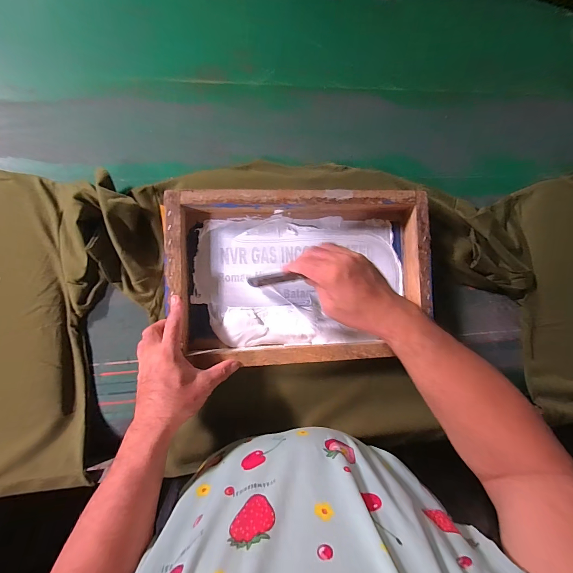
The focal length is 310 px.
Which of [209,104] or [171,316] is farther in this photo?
[209,104]

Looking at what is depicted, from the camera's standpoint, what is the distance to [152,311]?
0.502 metres

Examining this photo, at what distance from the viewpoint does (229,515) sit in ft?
1.003

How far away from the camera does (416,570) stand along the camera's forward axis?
23.4 cm

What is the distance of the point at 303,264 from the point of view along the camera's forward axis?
0.399 meters

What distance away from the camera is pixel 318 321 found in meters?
0.519

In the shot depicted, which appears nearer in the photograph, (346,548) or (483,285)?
(346,548)

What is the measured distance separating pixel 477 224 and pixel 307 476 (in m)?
0.506

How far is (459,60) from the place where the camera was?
2.028 feet

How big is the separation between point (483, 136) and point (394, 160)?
0.184 metres

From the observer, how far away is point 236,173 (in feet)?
1.749

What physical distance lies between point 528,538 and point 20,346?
2.129ft

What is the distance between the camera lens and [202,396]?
40.7cm

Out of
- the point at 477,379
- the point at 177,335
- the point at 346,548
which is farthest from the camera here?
the point at 177,335

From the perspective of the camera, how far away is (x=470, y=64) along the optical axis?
2.044 ft

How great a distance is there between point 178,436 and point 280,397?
0.556ft

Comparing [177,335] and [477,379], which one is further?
[177,335]

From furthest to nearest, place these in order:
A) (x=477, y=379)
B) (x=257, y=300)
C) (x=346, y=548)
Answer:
(x=257, y=300) → (x=477, y=379) → (x=346, y=548)

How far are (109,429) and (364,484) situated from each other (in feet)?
1.294

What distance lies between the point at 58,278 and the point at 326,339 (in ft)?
1.416

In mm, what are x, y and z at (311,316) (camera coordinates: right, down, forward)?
(42, 50, 519)

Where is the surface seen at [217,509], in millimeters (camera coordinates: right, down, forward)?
(-71, 228, 317)

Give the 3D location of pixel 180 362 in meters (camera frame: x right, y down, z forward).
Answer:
(-0.140, 0.101, 0.409)
